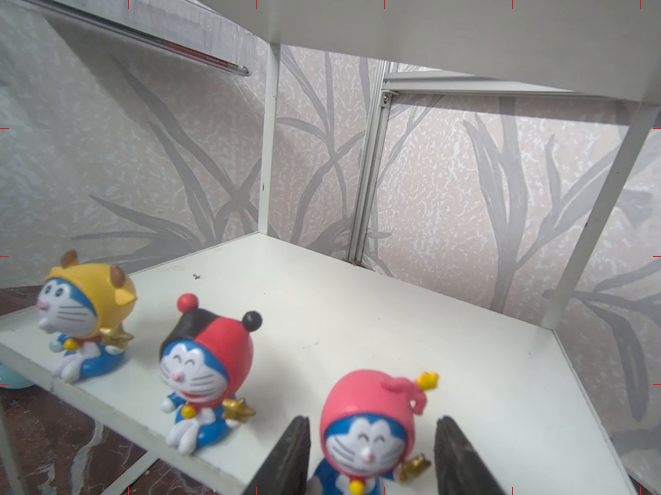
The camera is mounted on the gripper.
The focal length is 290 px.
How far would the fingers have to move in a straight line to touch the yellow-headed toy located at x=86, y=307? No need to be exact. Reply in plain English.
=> It's 112 mm.
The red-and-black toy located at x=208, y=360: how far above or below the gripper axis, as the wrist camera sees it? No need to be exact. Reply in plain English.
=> A correction of 19 mm up.
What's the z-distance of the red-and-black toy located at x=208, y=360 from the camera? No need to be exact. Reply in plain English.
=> 93 mm from the camera.
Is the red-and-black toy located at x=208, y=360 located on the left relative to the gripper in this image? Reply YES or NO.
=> YES
